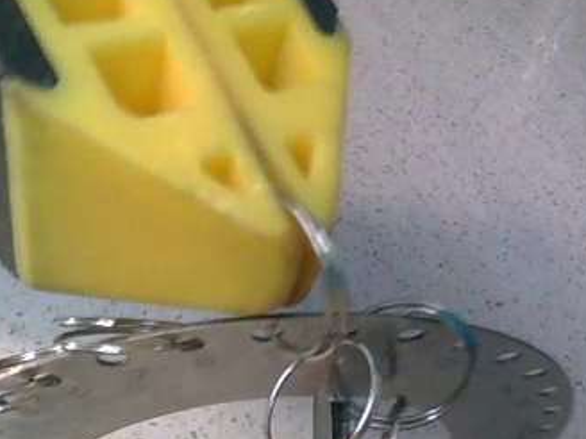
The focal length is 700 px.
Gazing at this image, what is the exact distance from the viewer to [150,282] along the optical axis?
3.64 inches

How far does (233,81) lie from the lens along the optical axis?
0.301ft

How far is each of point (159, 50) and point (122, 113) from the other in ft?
0.039

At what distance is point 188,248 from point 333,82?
0.032m

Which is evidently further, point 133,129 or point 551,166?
point 551,166

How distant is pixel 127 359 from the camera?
0.105 metres

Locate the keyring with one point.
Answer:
(167, 388)

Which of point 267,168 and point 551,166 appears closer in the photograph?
point 267,168

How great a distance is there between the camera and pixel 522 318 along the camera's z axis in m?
0.393

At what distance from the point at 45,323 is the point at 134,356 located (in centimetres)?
27.4

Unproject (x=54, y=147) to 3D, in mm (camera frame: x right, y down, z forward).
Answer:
(-26, -8, 80)

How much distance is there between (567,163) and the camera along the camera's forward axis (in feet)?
1.624

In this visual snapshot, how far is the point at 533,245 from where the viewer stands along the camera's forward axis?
17.09 inches

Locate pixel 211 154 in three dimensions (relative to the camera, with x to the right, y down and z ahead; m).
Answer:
(-0.010, -0.008, 0.084)

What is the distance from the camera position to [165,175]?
0.080 metres

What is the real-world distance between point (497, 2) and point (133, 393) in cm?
61.5

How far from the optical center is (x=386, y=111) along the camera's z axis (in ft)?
1.679

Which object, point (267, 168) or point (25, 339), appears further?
point (25, 339)
